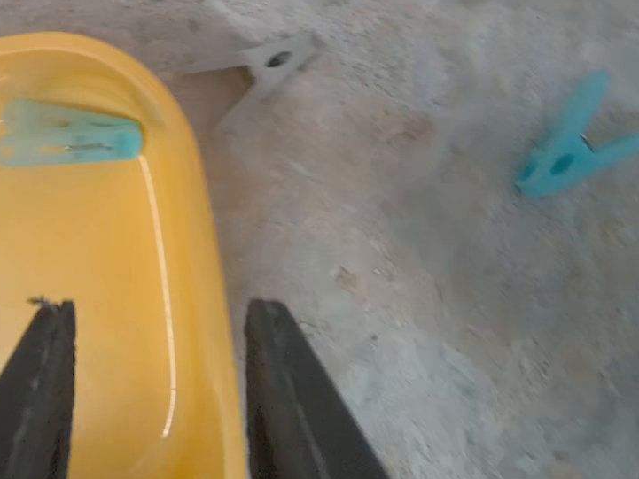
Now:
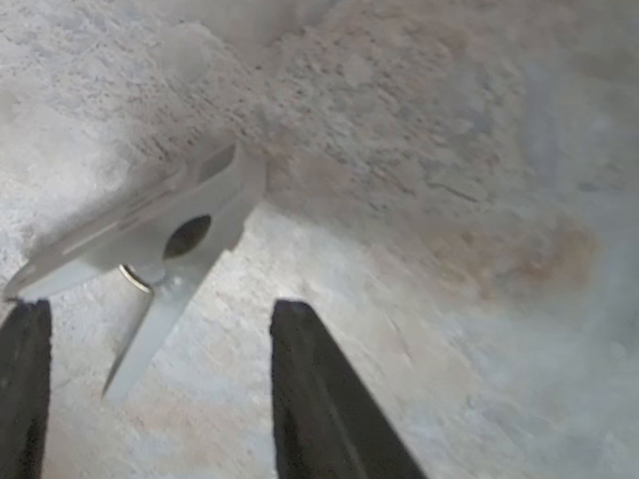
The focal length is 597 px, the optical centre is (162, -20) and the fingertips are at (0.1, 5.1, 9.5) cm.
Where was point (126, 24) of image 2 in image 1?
out of view
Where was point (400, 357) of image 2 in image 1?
[346, 165]
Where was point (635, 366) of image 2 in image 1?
[443, 191]
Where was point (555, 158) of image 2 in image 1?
[425, 87]
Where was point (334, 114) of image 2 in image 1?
[343, 42]
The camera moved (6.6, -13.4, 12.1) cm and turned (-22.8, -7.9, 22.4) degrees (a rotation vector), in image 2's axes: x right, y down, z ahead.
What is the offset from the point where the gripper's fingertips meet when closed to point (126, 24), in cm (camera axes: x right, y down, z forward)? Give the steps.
In image 1: out of view, so can't triangulate
Estimated depth ≈ 11.7 cm
Right of the camera = (x − centre x) × depth ÷ focal length = (126 − 162) × 11.7 ÷ 597 = -0.7 cm
Down from the camera = (y − centre y) × depth ÷ focal length = (24 − (-20)) × 11.7 ÷ 597 = 0.9 cm
From the fingertips = (right, down, depth) − fingertips = (-0.7, 0.9, 11.7) − (0.1, 5.1, 9.5) = (-0.8, -4.2, 2.2) cm
Between the fingers? no
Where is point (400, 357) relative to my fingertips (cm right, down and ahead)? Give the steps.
In image 1: (346, 165)
Lens distortion: small
With the camera's turn undone = (346, 165) rotated by (22.8, 7.9, -22.4) degrees = (448, -173)
Disparity in y = -173 − 357 = -530 px
Pixels from centre = -173 − (-20) = -153 px
Depth = (focal length × move down − pixels from centre × move ahead) ÷ disparity = (597 × (-13.4) − (-153) × 12.1) ÷ (-530) = (-7999.8 − (-1851.3)) ÷ (-530) = -6148.5 ÷ (-530) = 11.6 cm
Right of the camera ≈ 4.6 cm
Down from the camera ≈ 6.8 cm
From the fingertips = (right, down, depth) − fingertips = (4.6, 6.8, 11.6) − (0.1, 5.1, 9.5) = (4.5, 1.7, 2.1) cm
Between the fingers? no
